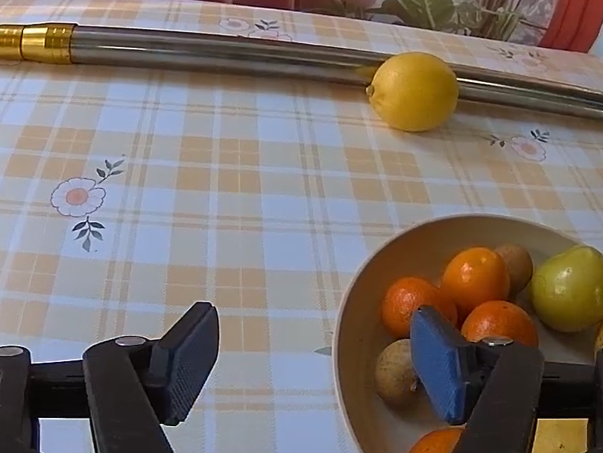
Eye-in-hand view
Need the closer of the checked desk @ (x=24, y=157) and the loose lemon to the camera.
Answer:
The closer one is the checked desk.
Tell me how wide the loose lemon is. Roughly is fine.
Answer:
The loose lemon: about 0.06 metres.
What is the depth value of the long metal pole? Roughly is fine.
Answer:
Depth: 0.39 metres.
